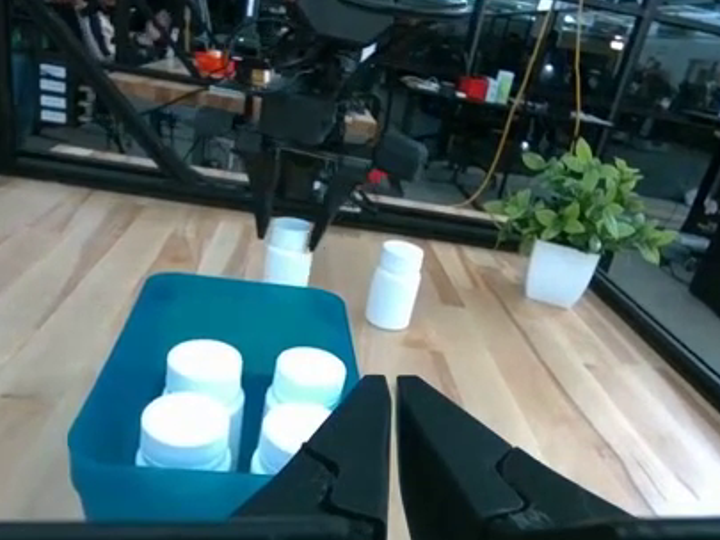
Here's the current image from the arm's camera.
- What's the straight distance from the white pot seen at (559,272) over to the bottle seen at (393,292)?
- 8.2 inches
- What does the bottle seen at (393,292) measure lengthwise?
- 2.9 inches
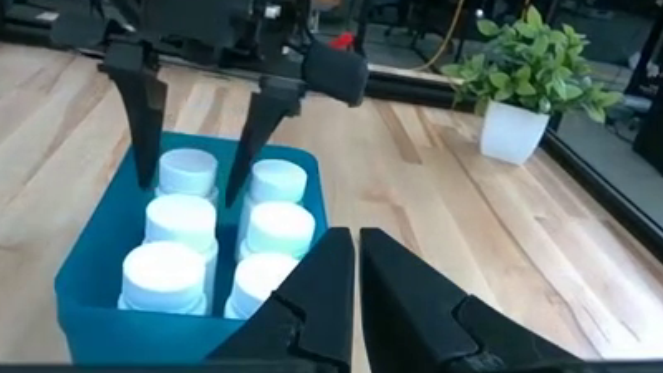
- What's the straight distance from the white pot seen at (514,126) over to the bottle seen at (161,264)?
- 18.2 inches
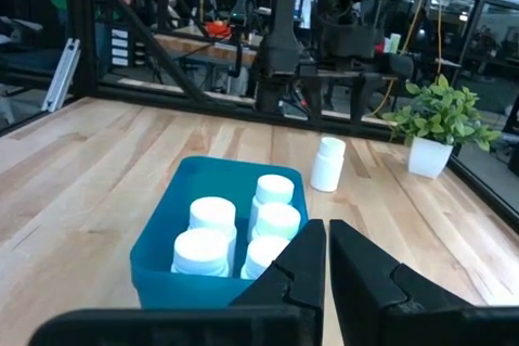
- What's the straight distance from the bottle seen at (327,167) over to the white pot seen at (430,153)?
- 8.1 inches
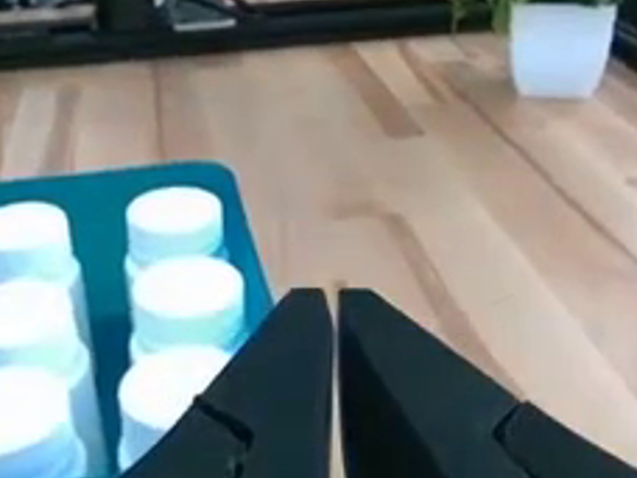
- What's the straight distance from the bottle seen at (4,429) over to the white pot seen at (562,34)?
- 18.3 inches
